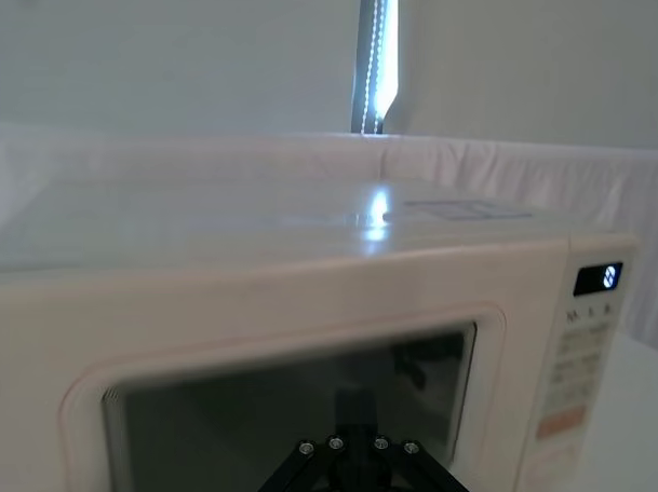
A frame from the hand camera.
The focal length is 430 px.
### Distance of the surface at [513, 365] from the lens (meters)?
0.308

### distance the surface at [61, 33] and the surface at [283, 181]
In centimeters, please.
42.5

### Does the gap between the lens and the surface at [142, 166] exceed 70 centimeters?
no

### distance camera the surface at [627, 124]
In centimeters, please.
99.2

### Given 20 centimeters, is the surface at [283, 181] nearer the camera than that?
no

